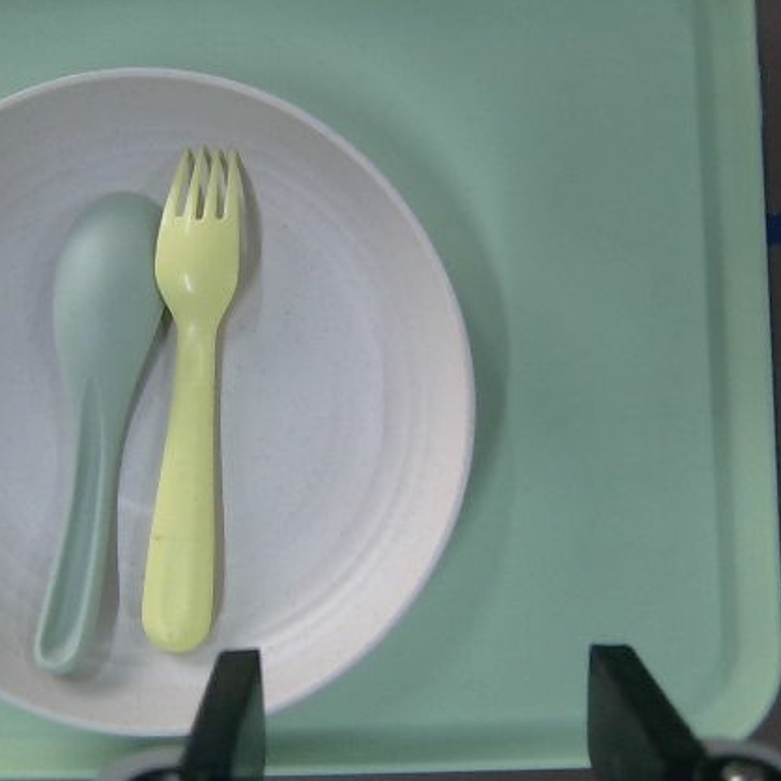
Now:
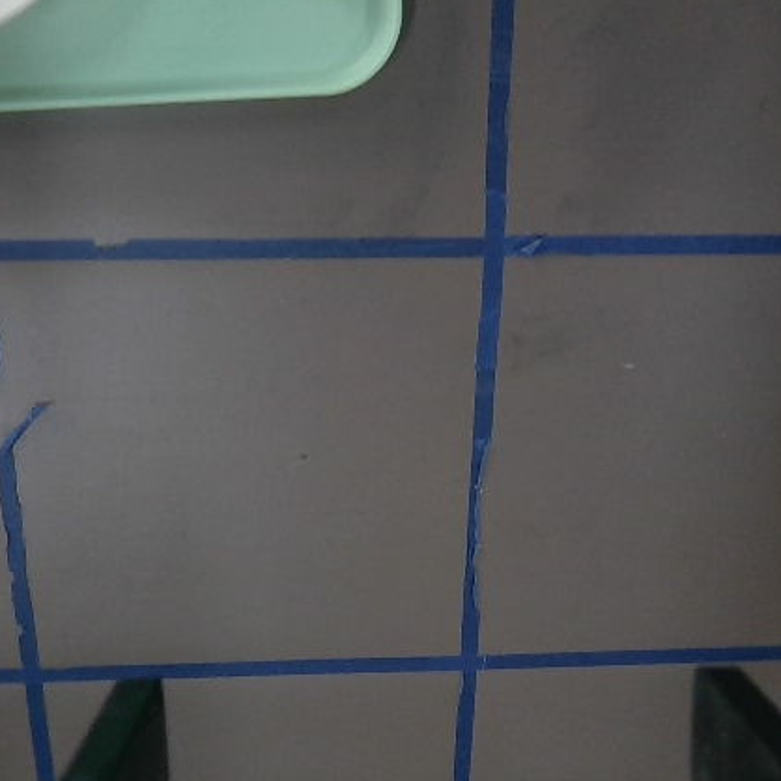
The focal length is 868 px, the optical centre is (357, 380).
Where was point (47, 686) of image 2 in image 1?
out of view
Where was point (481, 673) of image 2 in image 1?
out of view
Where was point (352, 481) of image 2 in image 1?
out of view
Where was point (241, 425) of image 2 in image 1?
out of view
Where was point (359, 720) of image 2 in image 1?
out of view
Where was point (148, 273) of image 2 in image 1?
out of view
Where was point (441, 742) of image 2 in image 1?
out of view
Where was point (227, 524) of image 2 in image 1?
out of view
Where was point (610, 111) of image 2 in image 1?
out of view
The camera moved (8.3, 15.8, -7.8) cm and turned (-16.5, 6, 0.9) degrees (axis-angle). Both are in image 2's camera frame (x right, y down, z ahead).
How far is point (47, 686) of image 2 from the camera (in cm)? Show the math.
Same point in image 1: out of view, so can't triangulate
Estimated depth ~ 47.8 cm
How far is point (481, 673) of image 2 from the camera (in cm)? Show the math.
Same point in image 1: out of view, so can't triangulate
Estimated depth ~ 49.1 cm
